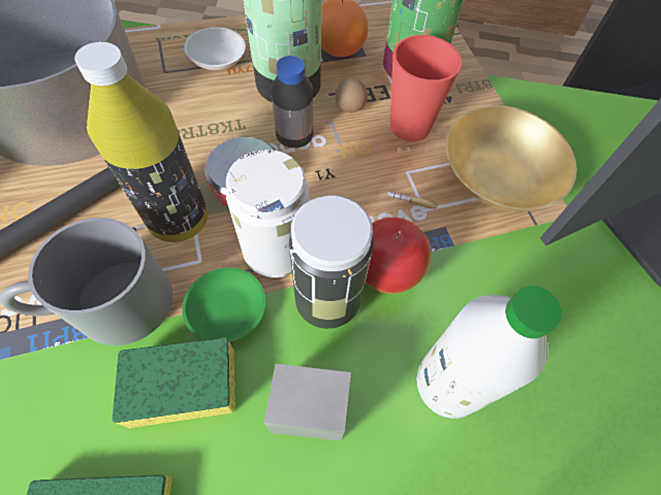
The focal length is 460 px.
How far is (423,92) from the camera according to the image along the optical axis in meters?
0.502

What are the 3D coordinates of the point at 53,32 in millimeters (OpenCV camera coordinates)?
(-351, -275, 613)

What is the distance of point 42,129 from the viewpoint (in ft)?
1.648

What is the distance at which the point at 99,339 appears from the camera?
43.9 cm

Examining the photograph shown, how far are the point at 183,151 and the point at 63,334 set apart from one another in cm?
21.1

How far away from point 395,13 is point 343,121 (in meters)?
0.147

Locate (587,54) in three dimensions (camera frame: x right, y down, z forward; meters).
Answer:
(0.806, -0.606, 1.366)

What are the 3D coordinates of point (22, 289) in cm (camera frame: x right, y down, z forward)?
(-25.3, 3.5, 39.9)

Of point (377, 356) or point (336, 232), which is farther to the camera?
point (377, 356)

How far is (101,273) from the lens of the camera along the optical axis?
1.588 ft

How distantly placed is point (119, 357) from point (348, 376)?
20.1 centimetres

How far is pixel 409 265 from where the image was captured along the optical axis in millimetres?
430

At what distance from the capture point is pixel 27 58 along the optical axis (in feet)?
2.047

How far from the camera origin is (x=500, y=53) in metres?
1.906

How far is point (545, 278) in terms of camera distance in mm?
497

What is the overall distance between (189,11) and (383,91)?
1655mm

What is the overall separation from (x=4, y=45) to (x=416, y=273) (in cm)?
57.9

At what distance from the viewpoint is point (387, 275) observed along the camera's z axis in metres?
0.433

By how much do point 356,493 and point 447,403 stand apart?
11.1cm
